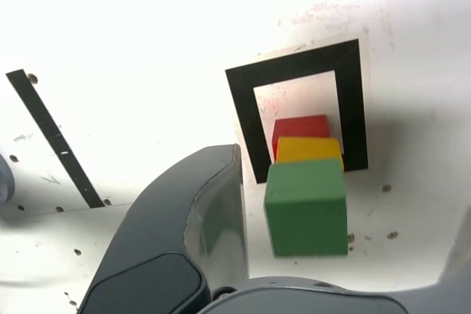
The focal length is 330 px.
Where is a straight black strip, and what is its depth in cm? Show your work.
Location: (26, 91)
Opposite edges: (13, 71), (97, 207)
Span in the image = sqrt((97 - 13)**2 + (207 - 71)**2) = 160 px
True span ~ 14.9 cm
Distance = focal length * true span / span in the image = 330 * 14.9 / 160 = 30.7 cm
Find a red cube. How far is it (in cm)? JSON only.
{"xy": [303, 127], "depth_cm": 24.5}
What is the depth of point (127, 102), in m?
0.278
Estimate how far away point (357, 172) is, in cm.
28.0
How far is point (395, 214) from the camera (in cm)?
29.8
